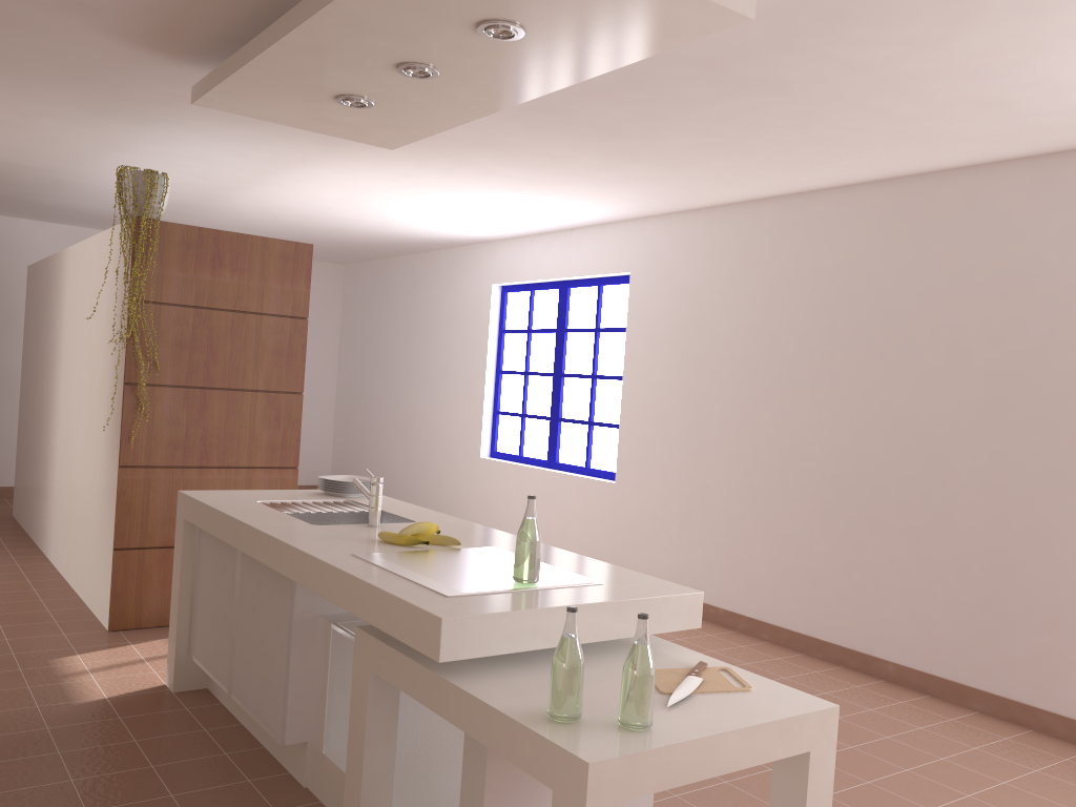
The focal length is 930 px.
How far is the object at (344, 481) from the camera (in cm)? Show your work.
Opposite edges: (317, 482), (370, 482)
Physical span ≈ 22.7 cm
Span in pixels = 370 - 317 = 53 px
Depth = focal length × physical span / span in pixels = 930 × 22.7 / 53 = 398.3 cm
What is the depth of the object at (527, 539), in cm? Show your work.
Opposite edges: (531, 495), (526, 583)
Physical span ≈ 23.5 cm
Span in pixels = √((531 - 526)² + (583 - 495)²) = 88 px
Depth = focal length × physical span / span in pixels = 930 × 23.5 / 88 = 248.4 cm
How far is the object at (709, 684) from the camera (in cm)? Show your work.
Opposite edges: (655, 686), (747, 682)
Physical span ≈ 22.1 cm
Span in pixels = √((747 - 655)² + (686 - 682)²) = 92 px
Depth = focal length × physical span / span in pixels = 930 × 22.1 / 92 = 223.4 cm
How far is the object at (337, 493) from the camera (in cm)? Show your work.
Opposite edges: (319, 490), (361, 493)
Physical span ≈ 18.2 cm
Span in pixels = √((361 - 319)² + (493 - 490)²) = 42 px
Depth = focal length × physical span / span in pixels = 930 × 18.2 / 42 = 403.0 cm
